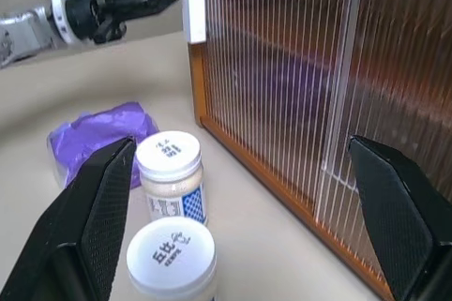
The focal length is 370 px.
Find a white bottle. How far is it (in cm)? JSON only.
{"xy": [170, 157], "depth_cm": 27.6}
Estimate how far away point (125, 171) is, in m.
0.10
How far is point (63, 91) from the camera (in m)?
0.56
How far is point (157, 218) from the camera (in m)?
0.29
